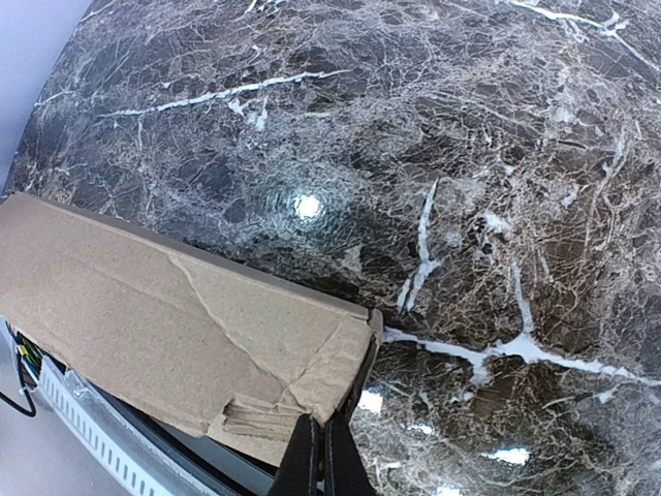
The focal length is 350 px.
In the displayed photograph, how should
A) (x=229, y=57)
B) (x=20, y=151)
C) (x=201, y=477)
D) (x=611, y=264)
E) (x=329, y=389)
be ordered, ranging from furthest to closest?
(x=20, y=151) → (x=229, y=57) → (x=201, y=477) → (x=611, y=264) → (x=329, y=389)

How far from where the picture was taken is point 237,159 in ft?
0.762

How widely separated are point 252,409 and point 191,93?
258 mm

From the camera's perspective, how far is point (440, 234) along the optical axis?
0.179 metres

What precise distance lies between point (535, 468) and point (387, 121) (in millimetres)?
215

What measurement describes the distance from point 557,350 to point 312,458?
14.5 centimetres

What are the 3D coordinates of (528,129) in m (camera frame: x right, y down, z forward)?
(0.117, -0.067, 0.169)

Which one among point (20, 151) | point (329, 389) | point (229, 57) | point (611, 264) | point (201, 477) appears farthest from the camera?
point (20, 151)

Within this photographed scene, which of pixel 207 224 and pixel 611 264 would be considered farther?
pixel 207 224

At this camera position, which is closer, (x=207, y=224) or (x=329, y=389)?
(x=329, y=389)

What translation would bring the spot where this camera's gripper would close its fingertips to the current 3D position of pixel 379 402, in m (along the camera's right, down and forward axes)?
(0.031, 0.030, 0.082)

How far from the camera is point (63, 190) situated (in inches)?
12.50

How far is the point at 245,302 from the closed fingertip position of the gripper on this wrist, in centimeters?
4.5

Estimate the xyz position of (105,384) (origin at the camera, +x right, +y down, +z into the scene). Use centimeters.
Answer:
(-7.6, 4.8, 10.3)

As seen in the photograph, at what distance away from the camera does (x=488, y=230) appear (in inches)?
6.71

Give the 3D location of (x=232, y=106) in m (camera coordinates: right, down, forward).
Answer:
(-0.065, -0.105, 0.243)

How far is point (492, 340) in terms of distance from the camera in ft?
0.529

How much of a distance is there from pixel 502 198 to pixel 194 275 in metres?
0.154

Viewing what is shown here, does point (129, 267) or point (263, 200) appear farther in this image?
point (263, 200)

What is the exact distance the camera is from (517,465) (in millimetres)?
143

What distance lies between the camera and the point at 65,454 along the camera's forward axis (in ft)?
0.850

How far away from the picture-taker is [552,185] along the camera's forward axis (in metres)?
0.161

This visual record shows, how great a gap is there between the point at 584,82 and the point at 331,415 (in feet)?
0.745

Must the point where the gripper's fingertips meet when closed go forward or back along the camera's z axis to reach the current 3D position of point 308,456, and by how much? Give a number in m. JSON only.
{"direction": "back", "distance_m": 0.024}

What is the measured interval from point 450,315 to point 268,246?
0.371 feet

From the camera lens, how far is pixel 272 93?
0.761ft

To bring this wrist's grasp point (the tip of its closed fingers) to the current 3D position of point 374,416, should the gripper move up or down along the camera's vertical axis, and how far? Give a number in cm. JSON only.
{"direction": "down", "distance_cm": 3.9}
